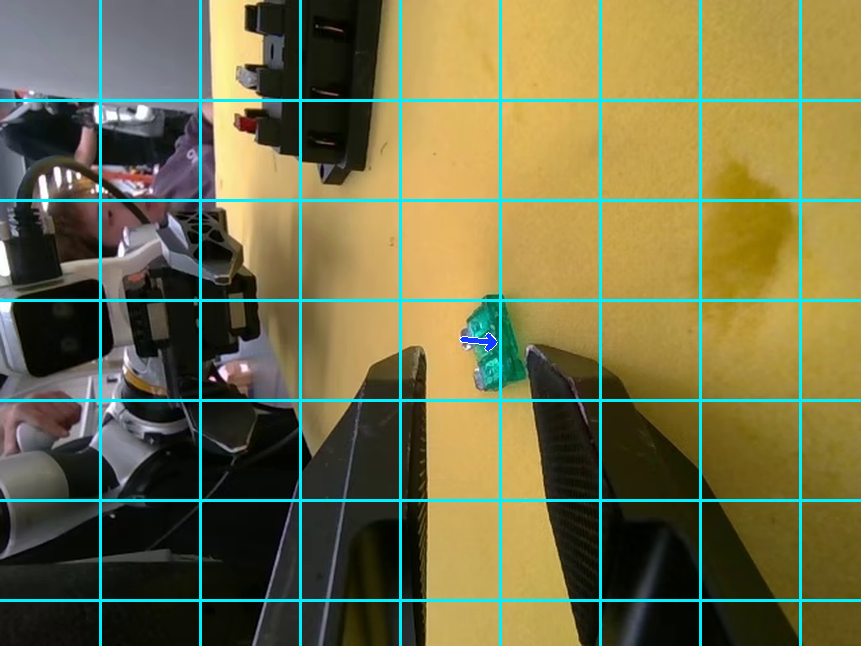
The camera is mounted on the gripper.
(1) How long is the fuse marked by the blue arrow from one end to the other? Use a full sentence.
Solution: Physically, the fuse marked by the blue arrow is about 1.8cm in length.
